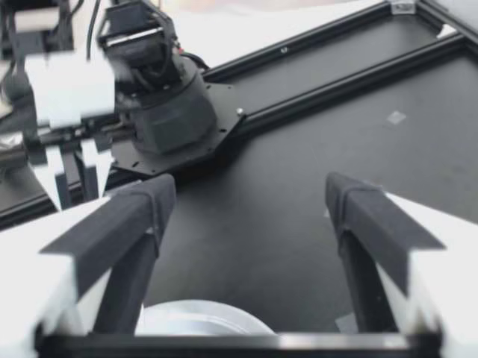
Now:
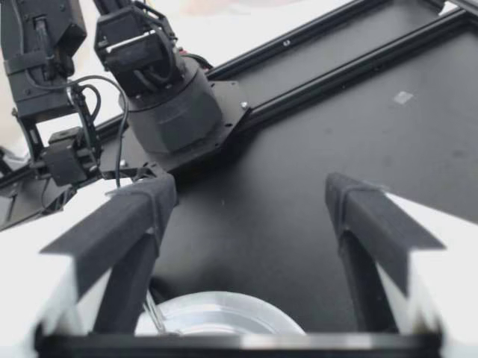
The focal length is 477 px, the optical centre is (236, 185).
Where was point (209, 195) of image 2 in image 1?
[199, 200]
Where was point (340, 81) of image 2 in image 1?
[335, 95]
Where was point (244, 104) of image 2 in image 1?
[240, 111]
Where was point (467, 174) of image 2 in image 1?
[455, 202]
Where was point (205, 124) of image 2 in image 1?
[199, 127]
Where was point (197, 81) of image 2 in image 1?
[195, 84]
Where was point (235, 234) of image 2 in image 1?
[223, 243]
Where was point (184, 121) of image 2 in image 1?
[179, 124]
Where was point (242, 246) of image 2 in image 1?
[230, 256]
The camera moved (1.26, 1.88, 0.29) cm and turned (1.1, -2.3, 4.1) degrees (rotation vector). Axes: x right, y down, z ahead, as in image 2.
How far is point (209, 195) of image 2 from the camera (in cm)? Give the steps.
Match in image 1: (199, 200)
Lens distortion: small
Corrected for the turn = (199, 200) rotated by (-1.1, 2.3, -4.1) degrees = (220, 211)
Shift in y = 211 − 195 = 16 px
Pixels from centre = 211 − 185 = 26 px
Depth = (focal length × move down − pixels from centre × move ahead) ÷ shift = (477 × 1.88 − 26 × 0.29) ÷ 16 = (896.76 − 7.54) ÷ 16 = 889.22 ÷ 16 = 55.6 cm
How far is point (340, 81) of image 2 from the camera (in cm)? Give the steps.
Match in image 1: (335, 95)
Lens distortion: small
Corrected for the turn = (335, 95) rotated by (-1.1, 2.3, -4.1) degrees = (348, 96)
Shift in y = 96 − 81 = 15 px
Pixels from centre = 96 − 185 = -89 px
Depth = (focal length × move down − pixels from centre × move ahead) ÷ shift = (477 × 1.88 − (-89) × 0.29) ÷ 15 = (896.76 − (-25.81)) ÷ 15 = 922.57 ÷ 15 = 61.5 cm
